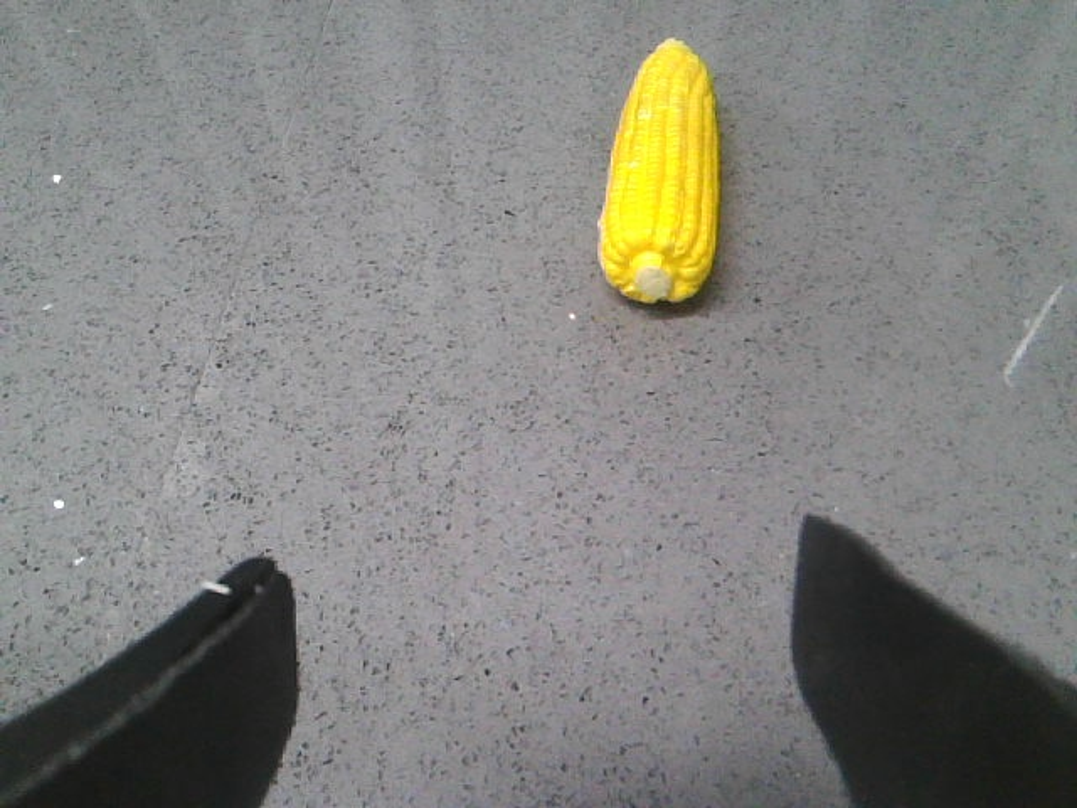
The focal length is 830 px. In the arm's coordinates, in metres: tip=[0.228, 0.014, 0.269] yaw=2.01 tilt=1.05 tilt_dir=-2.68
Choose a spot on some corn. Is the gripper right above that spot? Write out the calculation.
Corn: at (660, 214)
Going straight down, the gripper lands: below the picture
Offset right in the picture ≈ 0.044 m
Offset up in the picture ≈ 0.221 m
Picture right, in the arm's axes = (cos(yaw), sin(yaw)) = (cos(2.01), sin(2.01)) = (-0.425, 0.905)
Picture up, in the arm's axes = (-sin(yaw), cos(yaw)) = (-0.905, -0.425)
Move = offset right · picture right + offset up · picture up = 0.044 · (-0.425, 0.905) + 0.221 · (-0.905, -0.425) = (-0.219, -0.054) m
New position = tip + move = (0.228, 0.014) + (-0.219, -0.054) = (0.009, -0.040) m
Distance to move = √((-0.219)² + (-0.054)²) = 0.226 m
Lined up (within 0.02 m)? 0.226 ≥ 0.02, so no
